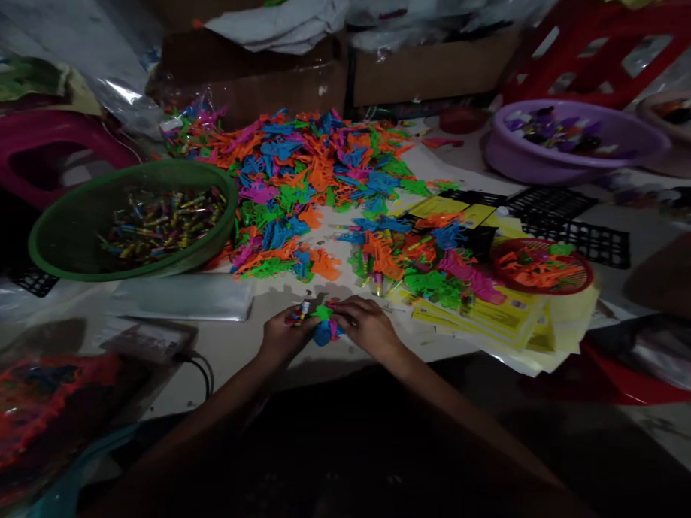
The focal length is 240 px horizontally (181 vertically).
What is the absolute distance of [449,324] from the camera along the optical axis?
1.398 feet

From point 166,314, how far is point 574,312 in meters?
0.703

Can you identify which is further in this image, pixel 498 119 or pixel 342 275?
pixel 498 119

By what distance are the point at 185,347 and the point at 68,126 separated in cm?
67.8

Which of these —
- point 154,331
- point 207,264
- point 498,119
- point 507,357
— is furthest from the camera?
point 498,119

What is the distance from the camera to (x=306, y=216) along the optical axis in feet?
1.774

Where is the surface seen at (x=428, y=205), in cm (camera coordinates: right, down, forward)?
(18.3, -16.0, 57.5)

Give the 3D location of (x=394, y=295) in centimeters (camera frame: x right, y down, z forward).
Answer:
(8.6, 8.8, 45.1)

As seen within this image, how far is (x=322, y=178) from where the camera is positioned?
52.0 centimetres

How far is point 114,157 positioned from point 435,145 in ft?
2.797

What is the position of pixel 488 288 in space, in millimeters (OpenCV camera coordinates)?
(245, 68, 456)

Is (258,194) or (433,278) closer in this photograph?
(433,278)

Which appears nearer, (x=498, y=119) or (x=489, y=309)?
(x=489, y=309)

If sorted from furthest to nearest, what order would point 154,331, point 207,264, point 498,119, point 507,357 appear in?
point 498,119 → point 207,264 → point 507,357 → point 154,331

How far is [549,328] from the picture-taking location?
434 mm

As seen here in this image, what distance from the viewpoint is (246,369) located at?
30.2cm

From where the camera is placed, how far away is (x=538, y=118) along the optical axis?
682 mm

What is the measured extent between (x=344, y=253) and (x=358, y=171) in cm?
28.2

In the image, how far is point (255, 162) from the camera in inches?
19.38

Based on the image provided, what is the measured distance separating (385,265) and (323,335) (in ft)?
0.637

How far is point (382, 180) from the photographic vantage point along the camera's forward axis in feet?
1.925

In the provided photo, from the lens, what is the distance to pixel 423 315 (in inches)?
17.09

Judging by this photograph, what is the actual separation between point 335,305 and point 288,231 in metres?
0.213
